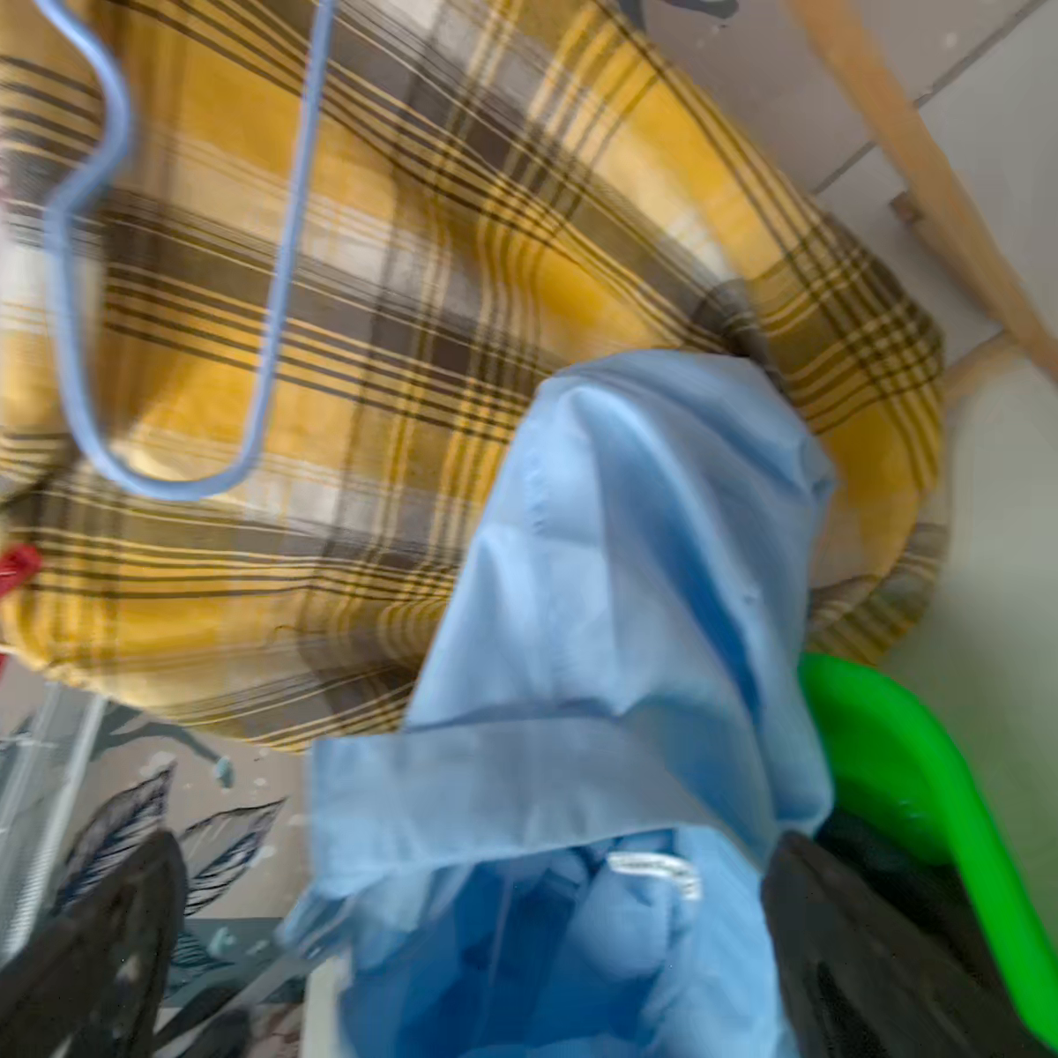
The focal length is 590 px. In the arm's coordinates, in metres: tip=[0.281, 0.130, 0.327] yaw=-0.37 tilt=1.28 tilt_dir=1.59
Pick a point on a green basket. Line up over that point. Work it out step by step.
Green basket: at (899, 769)
Spot straight below the gripper: (978, 935)
Offset right in the picture ≈ -0.012 m
Offset up in the picture ≈ 0.060 m
Picture right, in the arm's axes = (cos(yaw), sin(yaw)) = (cos(-0.37), sin(-0.37)) = (0.932, -0.362)
Picture up, in the arm's axes = (-sin(yaw), cos(yaw)) = (0.362, 0.932)
Move = offset right × picture right + offset up × picture up = -0.012 × (0.932, -0.362) + 0.060 × (0.362, 0.932) = (0.011, 0.060) m
Goal = tip + move = (0.281, 0.130) + (0.011, 0.060) = (0.292, 0.190) m
Distance to move = √(0.011² + 0.060²) = 0.061 m
Lined up to begin with (within 0.02 m)? 0.061 ≥ 0.02, so no
